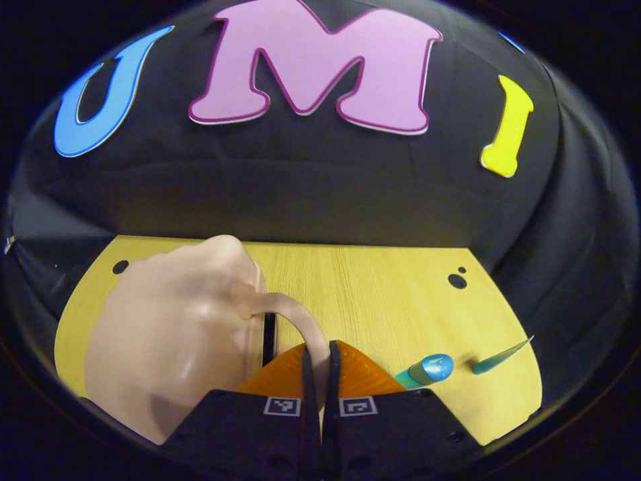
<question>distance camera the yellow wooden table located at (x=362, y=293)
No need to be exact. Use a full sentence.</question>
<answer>Looking through the camera, the yellow wooden table located at (x=362, y=293) is about 42 centimeters away.</answer>
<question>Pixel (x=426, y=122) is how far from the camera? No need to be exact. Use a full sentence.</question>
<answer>In this image, the depth of pixel (x=426, y=122) is roughly 27 centimeters.</answer>
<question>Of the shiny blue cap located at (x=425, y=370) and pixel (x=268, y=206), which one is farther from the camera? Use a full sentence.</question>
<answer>Ranking pixel (x=268, y=206) and the shiny blue cap located at (x=425, y=370) by depth, the farther comes out as pixel (x=268, y=206).</answer>
